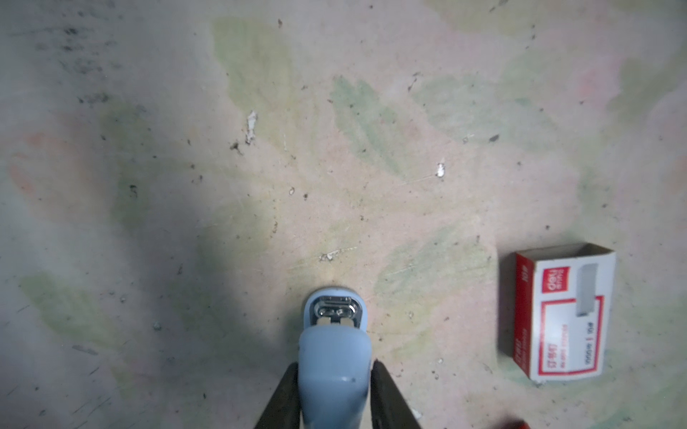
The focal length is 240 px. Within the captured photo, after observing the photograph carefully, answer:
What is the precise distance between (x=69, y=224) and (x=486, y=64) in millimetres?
183

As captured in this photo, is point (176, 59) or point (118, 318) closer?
point (176, 59)

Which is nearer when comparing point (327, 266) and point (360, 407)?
point (360, 407)

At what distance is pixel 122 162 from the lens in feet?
0.328

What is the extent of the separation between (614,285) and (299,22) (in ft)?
0.551

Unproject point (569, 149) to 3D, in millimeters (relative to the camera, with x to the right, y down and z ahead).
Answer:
(93, -31, 95)

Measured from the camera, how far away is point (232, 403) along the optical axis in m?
0.126

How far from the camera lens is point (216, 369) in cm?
12.1

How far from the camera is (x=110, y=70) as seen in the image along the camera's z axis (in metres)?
0.093

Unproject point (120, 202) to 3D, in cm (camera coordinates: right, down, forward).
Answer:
(-9.2, -1.3, 10.4)

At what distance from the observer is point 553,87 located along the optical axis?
91 mm

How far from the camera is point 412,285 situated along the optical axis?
0.109m

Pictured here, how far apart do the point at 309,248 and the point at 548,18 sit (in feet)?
0.390

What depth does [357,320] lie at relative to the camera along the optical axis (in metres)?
0.110

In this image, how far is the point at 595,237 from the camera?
0.336 ft

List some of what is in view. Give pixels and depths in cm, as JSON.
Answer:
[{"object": "red-and-white box", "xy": [557, 315], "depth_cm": 9.7}, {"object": "light-blue stapler", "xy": [332, 345], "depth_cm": 8.4}, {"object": "counter", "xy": [334, 148], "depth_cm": 9.7}]

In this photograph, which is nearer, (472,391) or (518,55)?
(518,55)

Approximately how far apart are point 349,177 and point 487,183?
0.057 meters
